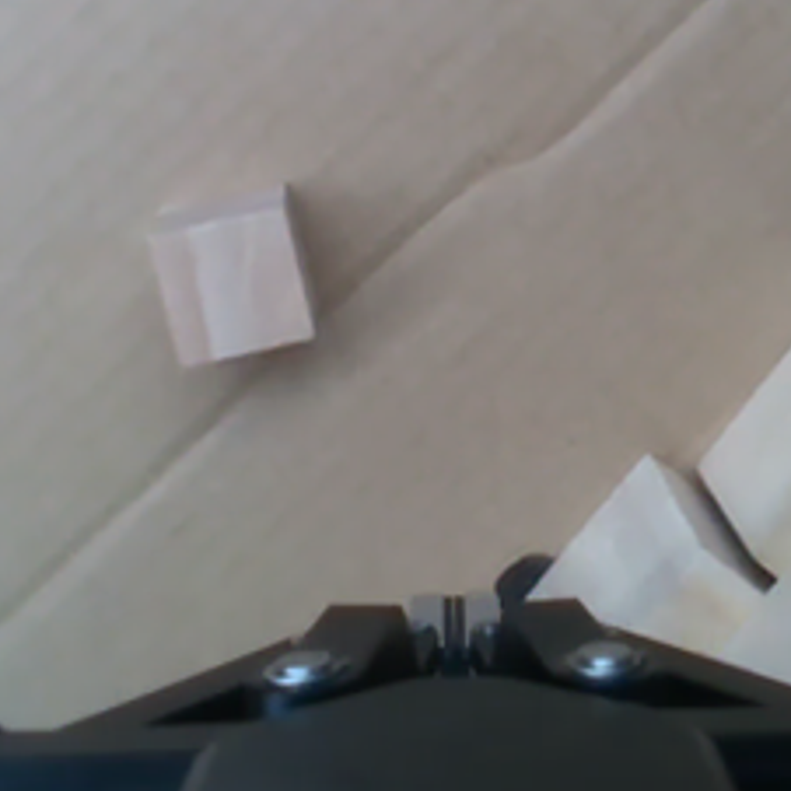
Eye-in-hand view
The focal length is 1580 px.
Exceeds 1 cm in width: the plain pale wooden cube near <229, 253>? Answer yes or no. Yes.
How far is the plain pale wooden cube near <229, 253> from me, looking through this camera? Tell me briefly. Close to 33.9 cm.
